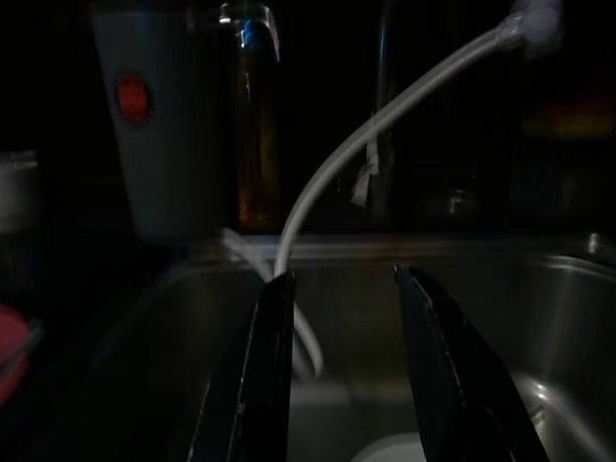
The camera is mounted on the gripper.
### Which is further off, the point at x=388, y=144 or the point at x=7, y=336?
the point at x=388, y=144

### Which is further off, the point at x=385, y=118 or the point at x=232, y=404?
the point at x=385, y=118

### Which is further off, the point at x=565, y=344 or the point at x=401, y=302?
the point at x=565, y=344

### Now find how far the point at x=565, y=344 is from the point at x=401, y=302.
44.9 cm

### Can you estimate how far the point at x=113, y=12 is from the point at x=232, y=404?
44.8 cm

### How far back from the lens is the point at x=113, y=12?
39.7 cm

